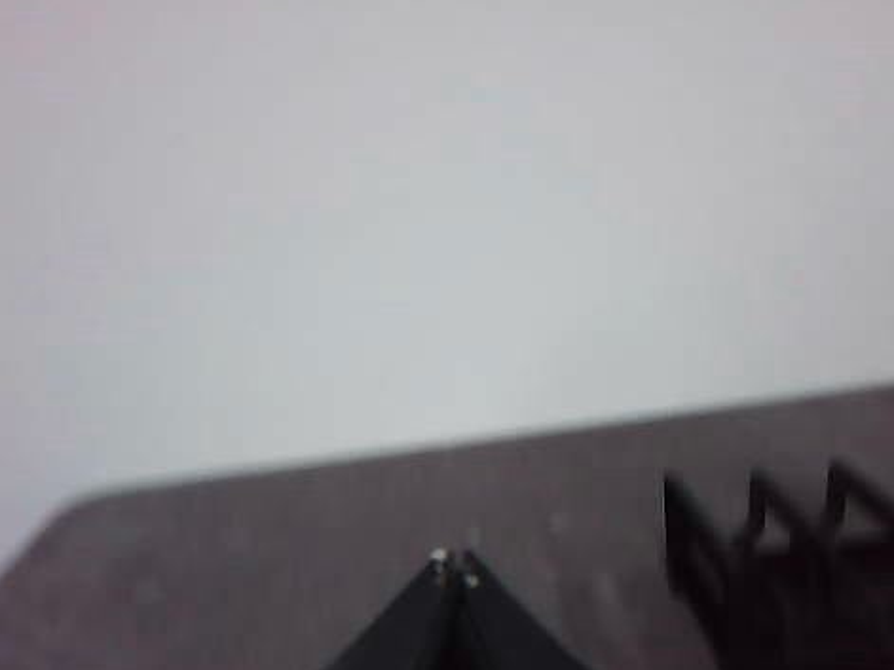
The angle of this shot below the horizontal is 14°.
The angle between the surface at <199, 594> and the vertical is 90°.
